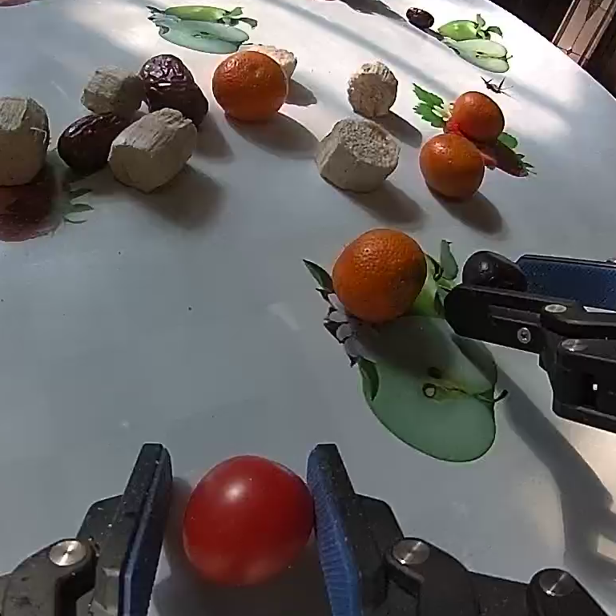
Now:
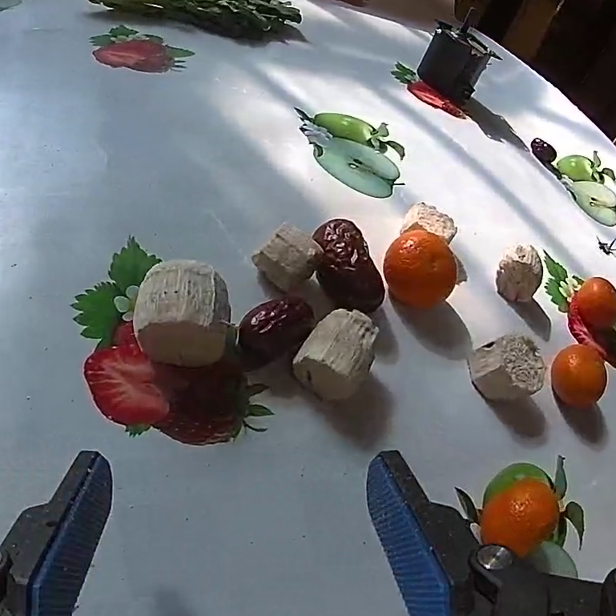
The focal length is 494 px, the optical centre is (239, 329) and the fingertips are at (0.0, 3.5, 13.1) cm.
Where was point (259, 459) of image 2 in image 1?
[78, 245]
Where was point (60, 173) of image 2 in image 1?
out of view
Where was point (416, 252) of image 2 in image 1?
[234, 64]
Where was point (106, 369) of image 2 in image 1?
out of view
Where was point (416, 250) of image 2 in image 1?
[234, 63]
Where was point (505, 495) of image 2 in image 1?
[353, 246]
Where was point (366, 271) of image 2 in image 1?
[185, 86]
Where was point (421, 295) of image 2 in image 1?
[254, 107]
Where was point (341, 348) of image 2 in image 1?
[143, 131]
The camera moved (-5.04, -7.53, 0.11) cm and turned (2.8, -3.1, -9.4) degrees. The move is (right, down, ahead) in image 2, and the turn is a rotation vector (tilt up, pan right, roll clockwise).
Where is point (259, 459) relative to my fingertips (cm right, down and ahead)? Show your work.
Same point in image 1: (78, 245)
Lens distortion: small
Without the rotation = (78, 245) rotated by (-2.8, 3.1, 9.4) degrees = (122, 248)
Parallax in y = 248 - 459 = -211 px
Pixels from centre = 248 - 329 = -81 px
Depth = (focal length · move down - pixels from centre · move ahead) / parallax = (494 · (-7.53) - (-81) · 0.11) / (-211) = (-3719.82 - (-8.91)) / (-211) = -3710.91 / (-211) = 17.6 cm
Right of the camera ≈ 0.7 cm
Down from the camera ≈ 4.8 cm
Offset = (right, down, depth) - fingertips = (0.7, 4.8, 17.6) - (0.0, 3.5, 13.1) = (0.7, 1.3, 4.5) cm
Between the fingers? no
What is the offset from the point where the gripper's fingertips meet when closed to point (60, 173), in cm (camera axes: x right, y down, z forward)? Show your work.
Same point in image 1: out of view, so can't triangulate
Estimated depth ≈ 22.6 cm
Right of the camera ≈ -8.9 cm
Down from the camera ≈ -7.8 cm
Offset = (right, down, depth) - fingertips = (-8.9, -7.8, 22.6) - (0.0, 3.5, 13.1) = (-8.9, -11.3, 9.5) cm
Between the fingers? no
